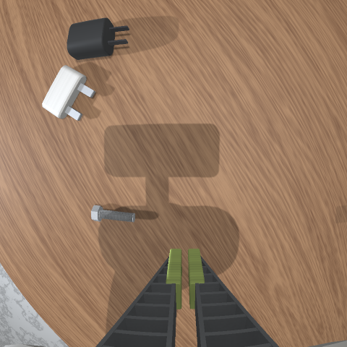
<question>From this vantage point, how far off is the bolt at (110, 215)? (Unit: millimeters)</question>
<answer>185 mm</answer>
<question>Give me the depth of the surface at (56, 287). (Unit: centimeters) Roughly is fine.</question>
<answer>21 cm</answer>
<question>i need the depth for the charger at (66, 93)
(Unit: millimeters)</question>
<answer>170 mm</answer>
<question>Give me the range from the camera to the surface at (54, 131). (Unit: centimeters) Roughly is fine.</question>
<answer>19 cm</answer>
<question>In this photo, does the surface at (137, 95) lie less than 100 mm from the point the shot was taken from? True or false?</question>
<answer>False</answer>
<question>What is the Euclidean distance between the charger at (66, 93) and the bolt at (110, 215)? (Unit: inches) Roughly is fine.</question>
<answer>4 in</answer>
